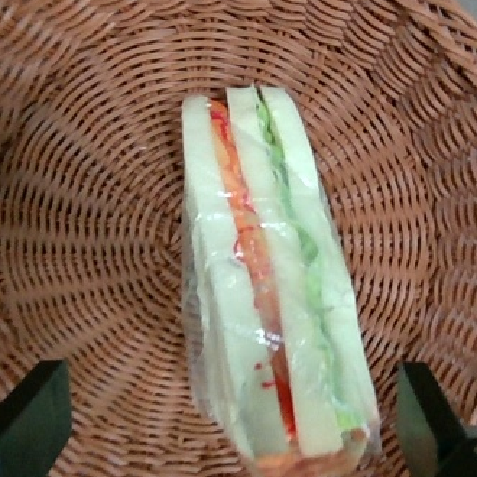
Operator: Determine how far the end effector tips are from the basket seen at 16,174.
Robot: About 168mm.
